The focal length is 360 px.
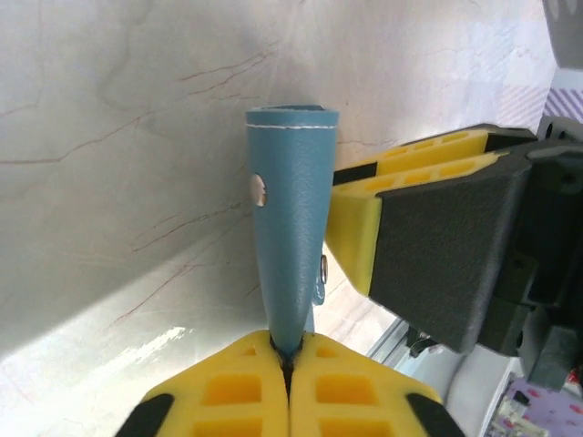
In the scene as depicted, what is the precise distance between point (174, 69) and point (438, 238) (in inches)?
3.35

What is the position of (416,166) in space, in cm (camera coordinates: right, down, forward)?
(5.1, -2.1, 14.0)

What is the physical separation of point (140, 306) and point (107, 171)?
0.04 meters

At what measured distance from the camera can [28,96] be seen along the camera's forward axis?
72 mm

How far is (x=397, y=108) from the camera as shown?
18.4 centimetres

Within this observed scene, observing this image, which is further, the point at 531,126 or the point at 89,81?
the point at 531,126

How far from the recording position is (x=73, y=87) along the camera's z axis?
3.04 inches

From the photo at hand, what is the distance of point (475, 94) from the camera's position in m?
0.26

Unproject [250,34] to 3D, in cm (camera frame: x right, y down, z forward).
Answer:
(-1.1, -5.5, 10.6)

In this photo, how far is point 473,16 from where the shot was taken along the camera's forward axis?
8.51 inches

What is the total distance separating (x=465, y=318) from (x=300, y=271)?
2.47 inches

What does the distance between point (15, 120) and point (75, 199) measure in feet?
0.07

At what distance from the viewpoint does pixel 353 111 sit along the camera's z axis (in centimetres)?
15.7

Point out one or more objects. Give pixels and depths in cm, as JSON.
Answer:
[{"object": "card holder", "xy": [291, 228], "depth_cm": 7.0}, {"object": "marble table", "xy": [109, 137], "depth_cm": 8.6}]

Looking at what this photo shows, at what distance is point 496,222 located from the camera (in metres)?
0.09

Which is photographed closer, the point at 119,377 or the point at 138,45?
the point at 138,45

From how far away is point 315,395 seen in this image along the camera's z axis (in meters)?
0.06

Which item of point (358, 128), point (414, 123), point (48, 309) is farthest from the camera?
point (414, 123)
